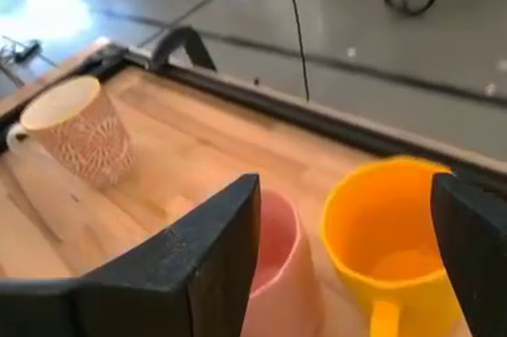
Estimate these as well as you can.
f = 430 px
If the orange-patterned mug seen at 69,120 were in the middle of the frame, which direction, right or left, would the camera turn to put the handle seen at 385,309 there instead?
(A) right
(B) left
A

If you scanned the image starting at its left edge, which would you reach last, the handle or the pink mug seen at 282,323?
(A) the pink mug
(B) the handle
B

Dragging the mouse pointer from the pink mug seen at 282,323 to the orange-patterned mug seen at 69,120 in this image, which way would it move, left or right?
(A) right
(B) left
B

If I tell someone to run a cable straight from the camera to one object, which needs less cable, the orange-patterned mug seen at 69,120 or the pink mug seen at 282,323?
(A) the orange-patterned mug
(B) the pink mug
B

